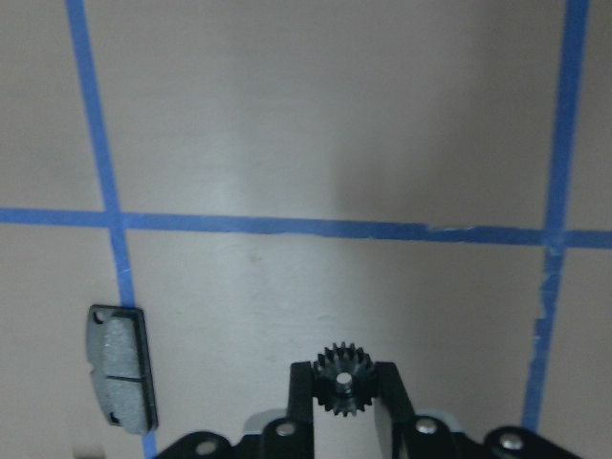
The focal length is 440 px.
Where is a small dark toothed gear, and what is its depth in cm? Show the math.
Position in the image: (345, 375)
Endpoints: (343, 342), (346, 415)
Apparent span = sqrt((346 - 343)^2 + (415 - 342)^2) = 73 px
Actual span ≈ 2.4 cm
Depth = focal length * actual span / apparent span = 440 * 2.4 / 73 = 14.5 cm
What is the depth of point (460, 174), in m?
0.225
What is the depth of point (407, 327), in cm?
25.4
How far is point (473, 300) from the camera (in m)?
0.244
